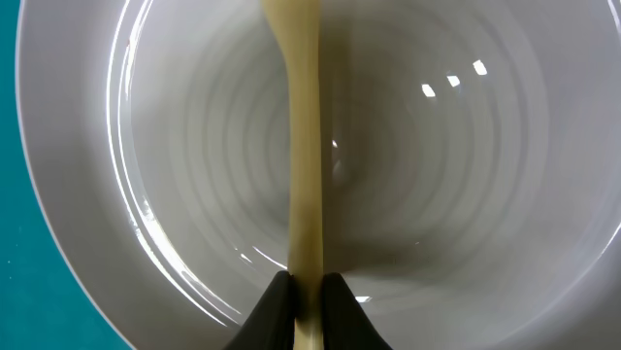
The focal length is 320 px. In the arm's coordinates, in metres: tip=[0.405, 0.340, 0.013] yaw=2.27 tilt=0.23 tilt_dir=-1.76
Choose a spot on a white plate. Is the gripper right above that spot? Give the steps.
White plate: at (471, 101)
Where the gripper would land: (307, 289)
Error right in the image: about 0.044 m
Error up in the image: about 0.055 m
Image right, in the arm's axes = (cos(yaw), sin(yaw)) = (cos(2.27), sin(2.27)) = (-0.644, 0.765)
Image up, in the arm's axes = (-sin(yaw), cos(yaw)) = (-0.765, -0.644)
Move = error right * image right + error up * image up = 0.044 * (-0.644, 0.765) + 0.055 * (-0.765, -0.644) = (-0.070, -0.002) m
Target = tip + move = (0.405, 0.340) + (-0.070, -0.002) = (0.335, 0.338) m
Length of the move = sqrt((-0.070)^2 + (-0.002)^2) = 0.070 m
Lined up (within 0.02 m)? 0.070 >= 0.02, so no
